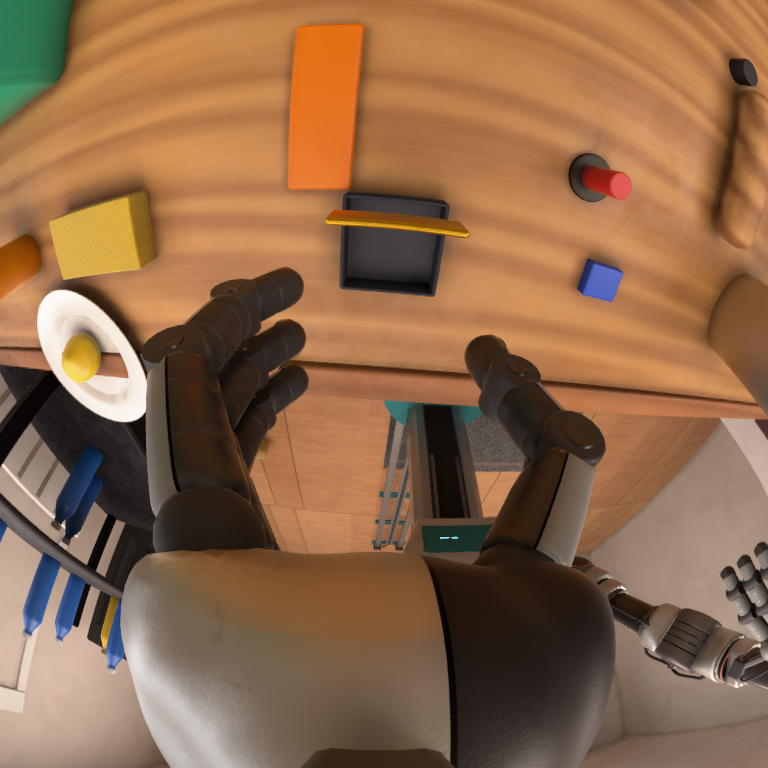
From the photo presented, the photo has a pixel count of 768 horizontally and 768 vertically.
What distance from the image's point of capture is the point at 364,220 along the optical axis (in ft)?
0.54

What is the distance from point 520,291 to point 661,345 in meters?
0.22

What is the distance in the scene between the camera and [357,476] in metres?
2.02

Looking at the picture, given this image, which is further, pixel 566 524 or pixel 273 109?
pixel 273 109

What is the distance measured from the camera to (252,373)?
0.347ft

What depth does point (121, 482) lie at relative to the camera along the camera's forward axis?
0.86 m

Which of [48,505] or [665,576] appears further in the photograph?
[665,576]

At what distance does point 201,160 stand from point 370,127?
0.462ft

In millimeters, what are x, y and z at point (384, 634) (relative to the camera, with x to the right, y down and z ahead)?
(0, 24, 25)

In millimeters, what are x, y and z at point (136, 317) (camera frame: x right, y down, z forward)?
(-278, -75, 290)

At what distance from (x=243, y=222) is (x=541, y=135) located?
0.834 feet

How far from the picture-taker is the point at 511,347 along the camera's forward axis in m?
0.32

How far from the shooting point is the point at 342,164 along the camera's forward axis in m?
0.20

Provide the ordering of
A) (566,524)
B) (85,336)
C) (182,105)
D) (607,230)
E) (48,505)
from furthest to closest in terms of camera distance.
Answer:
(48,505) > (85,336) > (607,230) > (182,105) > (566,524)

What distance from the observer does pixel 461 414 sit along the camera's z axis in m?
1.25

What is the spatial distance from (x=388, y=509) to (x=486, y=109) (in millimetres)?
2404

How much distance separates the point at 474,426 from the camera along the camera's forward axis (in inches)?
66.43

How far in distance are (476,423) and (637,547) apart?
291.6 cm

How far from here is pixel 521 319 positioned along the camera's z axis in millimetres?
293

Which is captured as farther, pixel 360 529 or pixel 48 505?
pixel 360 529

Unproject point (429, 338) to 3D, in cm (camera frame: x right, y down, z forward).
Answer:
(4.4, -4.4, 31.0)

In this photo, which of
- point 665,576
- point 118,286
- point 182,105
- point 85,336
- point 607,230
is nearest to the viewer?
point 182,105

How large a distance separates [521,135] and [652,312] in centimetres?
24.3
